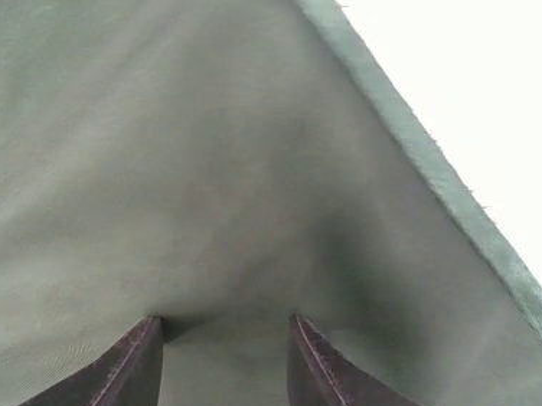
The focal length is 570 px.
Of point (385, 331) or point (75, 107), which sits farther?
point (385, 331)

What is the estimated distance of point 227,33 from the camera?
0.131 m

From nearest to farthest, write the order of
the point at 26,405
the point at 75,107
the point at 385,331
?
the point at 26,405 → the point at 75,107 → the point at 385,331

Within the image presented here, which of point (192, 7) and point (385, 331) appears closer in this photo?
point (192, 7)

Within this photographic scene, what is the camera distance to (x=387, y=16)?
12.9 centimetres

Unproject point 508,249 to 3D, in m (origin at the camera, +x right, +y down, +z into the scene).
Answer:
(0.060, 0.012, 0.148)

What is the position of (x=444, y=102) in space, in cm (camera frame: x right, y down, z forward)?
(3.9, -2.3, 13.5)

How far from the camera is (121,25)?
0.130 meters

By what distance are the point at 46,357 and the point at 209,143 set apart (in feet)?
0.254

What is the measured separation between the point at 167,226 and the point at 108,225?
0.050 feet

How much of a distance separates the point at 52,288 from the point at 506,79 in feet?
0.405

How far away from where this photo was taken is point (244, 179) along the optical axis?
0.141 m

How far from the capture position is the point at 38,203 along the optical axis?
140 millimetres

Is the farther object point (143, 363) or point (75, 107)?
point (75, 107)

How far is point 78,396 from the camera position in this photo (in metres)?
0.087

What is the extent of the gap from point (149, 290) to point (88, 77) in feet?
0.185

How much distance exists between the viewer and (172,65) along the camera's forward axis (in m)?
0.132

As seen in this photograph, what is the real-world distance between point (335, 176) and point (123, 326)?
70 mm

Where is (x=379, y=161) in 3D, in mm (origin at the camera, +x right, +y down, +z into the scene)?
(26, -10, 141)

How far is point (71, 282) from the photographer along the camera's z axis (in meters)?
0.148

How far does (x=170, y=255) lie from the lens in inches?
5.78

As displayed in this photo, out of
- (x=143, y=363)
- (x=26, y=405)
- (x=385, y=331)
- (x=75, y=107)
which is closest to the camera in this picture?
(x=26, y=405)

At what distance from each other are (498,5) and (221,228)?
0.080 metres
